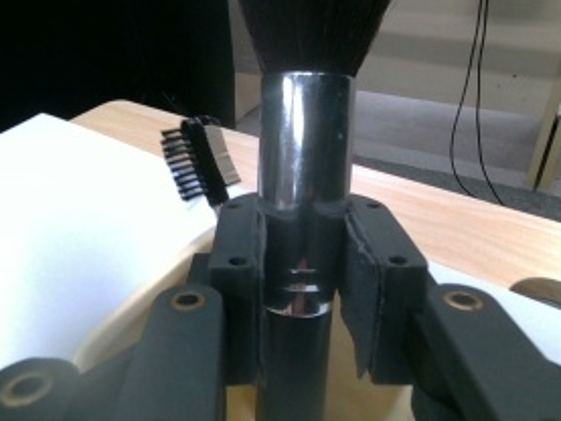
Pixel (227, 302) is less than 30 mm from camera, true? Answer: Nope.
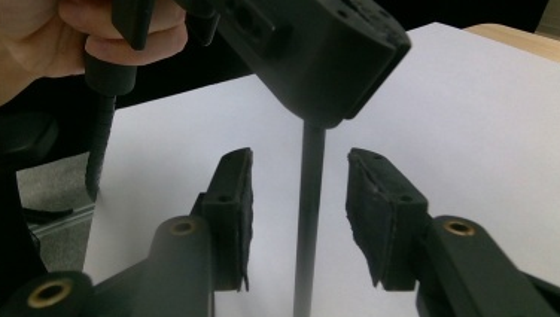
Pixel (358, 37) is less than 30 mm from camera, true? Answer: Nope.
